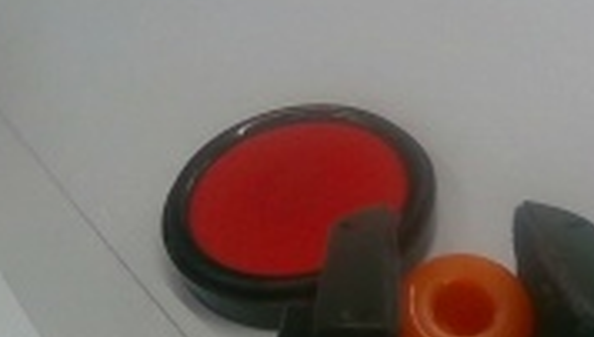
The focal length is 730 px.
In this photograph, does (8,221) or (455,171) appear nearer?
(455,171)

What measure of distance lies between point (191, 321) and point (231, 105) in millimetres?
85

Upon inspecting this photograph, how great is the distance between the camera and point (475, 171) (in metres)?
0.194

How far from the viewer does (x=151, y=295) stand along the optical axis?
18.5cm

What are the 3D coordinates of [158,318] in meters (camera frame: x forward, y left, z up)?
(0.179, 0.033, -0.037)

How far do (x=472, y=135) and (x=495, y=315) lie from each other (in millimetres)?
123

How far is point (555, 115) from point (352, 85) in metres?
0.065

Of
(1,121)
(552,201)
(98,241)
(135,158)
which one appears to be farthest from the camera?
(1,121)

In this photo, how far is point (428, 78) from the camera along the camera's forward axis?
229 mm

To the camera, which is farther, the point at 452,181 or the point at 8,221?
the point at 8,221

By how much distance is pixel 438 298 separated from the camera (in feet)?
0.296

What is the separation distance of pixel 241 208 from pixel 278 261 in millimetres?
22

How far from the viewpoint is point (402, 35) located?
9.84 inches

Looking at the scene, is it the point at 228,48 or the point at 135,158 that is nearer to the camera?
the point at 135,158

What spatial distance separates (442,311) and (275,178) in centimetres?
10.4

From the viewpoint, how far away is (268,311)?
0.162m

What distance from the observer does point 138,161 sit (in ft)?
0.745

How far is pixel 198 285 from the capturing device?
170 mm

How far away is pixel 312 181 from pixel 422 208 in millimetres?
31

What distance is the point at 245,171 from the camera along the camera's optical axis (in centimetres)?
19.5

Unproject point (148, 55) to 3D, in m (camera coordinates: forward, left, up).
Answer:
(0.272, 0.052, 0.040)

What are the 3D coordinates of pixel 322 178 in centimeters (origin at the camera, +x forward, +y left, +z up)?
(18.8, -0.7, -0.3)

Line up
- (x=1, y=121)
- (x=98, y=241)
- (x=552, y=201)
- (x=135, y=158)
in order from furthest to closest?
(x=1, y=121), (x=135, y=158), (x=98, y=241), (x=552, y=201)
